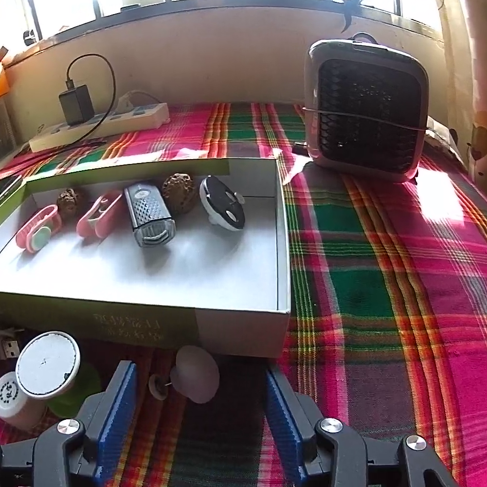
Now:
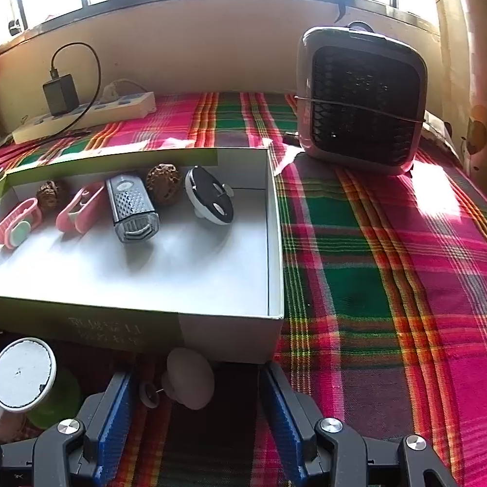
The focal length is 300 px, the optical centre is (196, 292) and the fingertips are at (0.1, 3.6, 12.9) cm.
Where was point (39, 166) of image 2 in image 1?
[57, 174]
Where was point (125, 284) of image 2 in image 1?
[144, 285]
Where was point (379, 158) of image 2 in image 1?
[384, 166]
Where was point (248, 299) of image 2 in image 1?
[259, 298]
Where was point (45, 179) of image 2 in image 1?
[64, 187]
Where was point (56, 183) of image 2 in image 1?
[75, 191]
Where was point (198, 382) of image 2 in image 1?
[203, 378]
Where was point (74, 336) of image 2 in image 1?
[96, 332]
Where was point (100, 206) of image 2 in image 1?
[119, 213]
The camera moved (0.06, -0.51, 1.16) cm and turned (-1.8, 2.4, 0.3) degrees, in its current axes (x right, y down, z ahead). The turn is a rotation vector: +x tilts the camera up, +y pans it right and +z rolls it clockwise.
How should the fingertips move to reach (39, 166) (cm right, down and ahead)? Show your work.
Same point in image 1: (57, 174)
Lens distortion: too large to triangulate
Depth by eye ≈ 22.3 cm
Right of the camera ≈ -13.9 cm
Down from the camera ≈ -11.2 cm
Offset = (right, down, depth) - fingertips = (-13.9, -11.2, 22.3) - (0.1, 3.6, 12.9) = (-14.0, -14.8, 9.4) cm
Between the fingers? no
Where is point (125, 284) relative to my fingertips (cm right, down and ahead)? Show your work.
Same point in image 1: (144, 285)
Lens distortion: small
Corrected for the turn = (144, 285) rotated by (1.8, -2.4, -0.3) degrees = (131, 276)
Parallax in y = 276 - 284 = -8 px, too small to triangulate
Depth by eye ≈ 16.8 cm
Right of the camera = (x - centre x) · depth / focal length = (125 - 196) · 16.8 / 300 = -4.0 cm
Down from the camera = (y - centre y) · depth / focal length = (284 - 292) · 16.8 / 300 = -0.4 cm
Offset = (right, down, depth) - fingertips = (-4.0, -0.4, 16.8) - (0.1, 3.6, 12.9) = (-4.1, -4.0, 3.9) cm
Between the fingers? no
